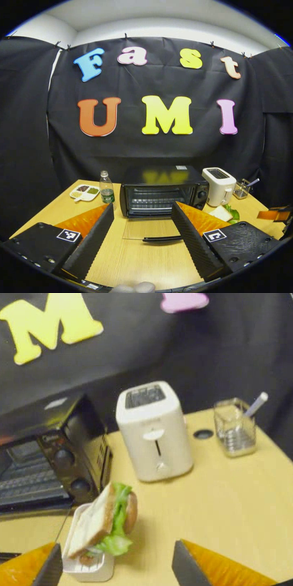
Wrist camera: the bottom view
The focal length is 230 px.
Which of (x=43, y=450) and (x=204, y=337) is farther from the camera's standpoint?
(x=204, y=337)

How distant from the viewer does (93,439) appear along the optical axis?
0.49 m

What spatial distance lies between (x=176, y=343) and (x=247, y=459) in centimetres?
50.2

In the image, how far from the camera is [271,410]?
2.763ft

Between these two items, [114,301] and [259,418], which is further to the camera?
[259,418]

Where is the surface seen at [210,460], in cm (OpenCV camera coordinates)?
(14.4, 5.0, 50.2)

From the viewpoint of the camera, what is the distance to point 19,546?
366 millimetres

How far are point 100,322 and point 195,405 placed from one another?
18.74 inches

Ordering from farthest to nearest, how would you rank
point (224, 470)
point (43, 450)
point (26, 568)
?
point (224, 470), point (43, 450), point (26, 568)

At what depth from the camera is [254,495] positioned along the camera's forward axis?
0.37m

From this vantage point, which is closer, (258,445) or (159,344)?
(258,445)

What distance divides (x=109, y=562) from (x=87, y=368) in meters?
0.70

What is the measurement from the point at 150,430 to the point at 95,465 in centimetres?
13.5

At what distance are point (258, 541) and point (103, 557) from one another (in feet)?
0.74

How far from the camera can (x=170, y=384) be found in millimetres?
788

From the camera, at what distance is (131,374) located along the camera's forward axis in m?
0.77

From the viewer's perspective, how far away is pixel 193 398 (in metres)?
0.81

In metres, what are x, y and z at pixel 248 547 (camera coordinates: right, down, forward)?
(0.156, 0.169, 0.275)

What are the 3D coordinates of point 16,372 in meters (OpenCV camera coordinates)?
(-0.489, -0.309, 0.748)

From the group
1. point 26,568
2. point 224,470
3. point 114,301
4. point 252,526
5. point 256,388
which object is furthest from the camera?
point 256,388

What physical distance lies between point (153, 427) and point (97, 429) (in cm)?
17.7

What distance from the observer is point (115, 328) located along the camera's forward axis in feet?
2.29

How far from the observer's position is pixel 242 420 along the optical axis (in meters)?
0.43
